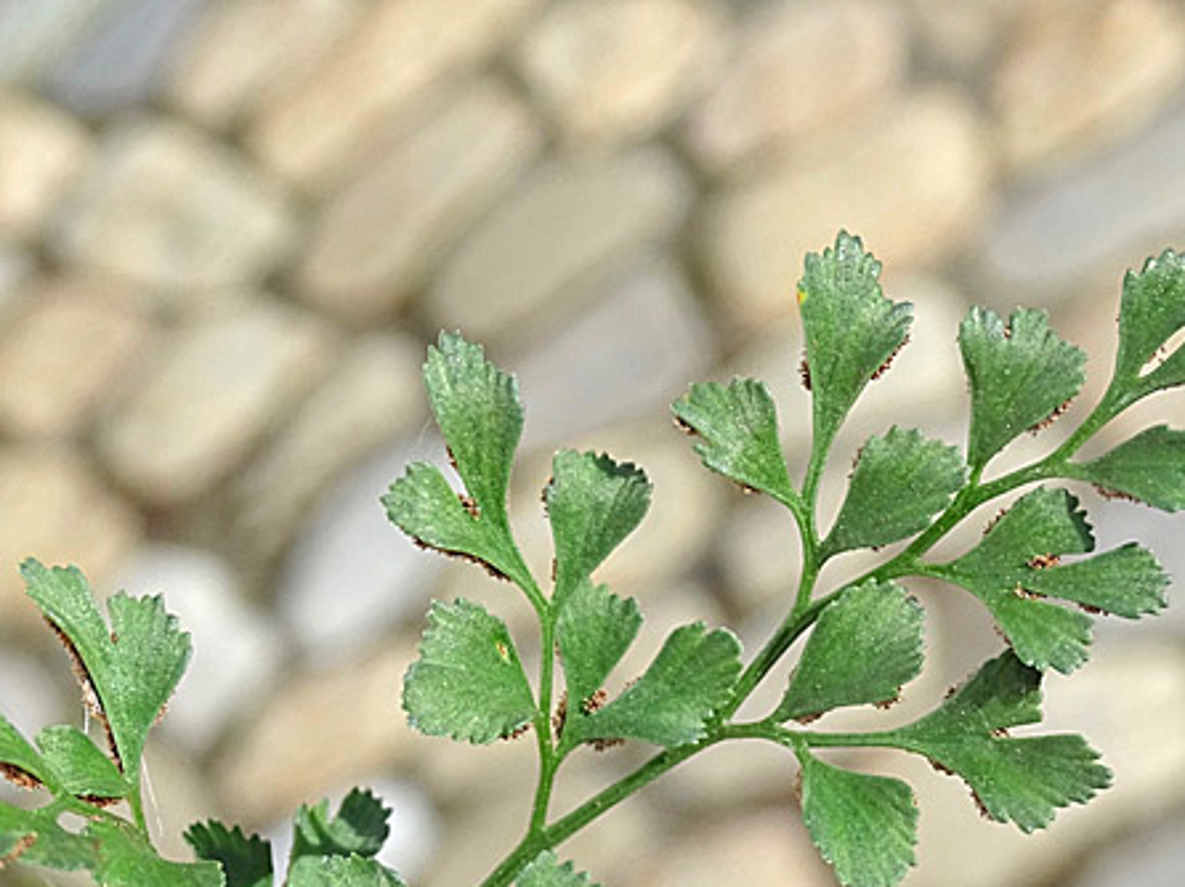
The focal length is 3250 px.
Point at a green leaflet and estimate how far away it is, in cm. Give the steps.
Pixel: (846, 333)
Endpoints: (817, 476), (856, 237)
Apparent size = sqrt((856 - 817)^2 + (476 - 237)^2) = 242 px
Physical size ≈ 1.0 cm
Distance = focal length * physical size / apparent size = 3250 * 1.0 / 242 = 13.4 cm
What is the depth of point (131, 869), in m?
0.124
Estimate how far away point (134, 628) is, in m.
0.139
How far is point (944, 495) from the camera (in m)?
0.132
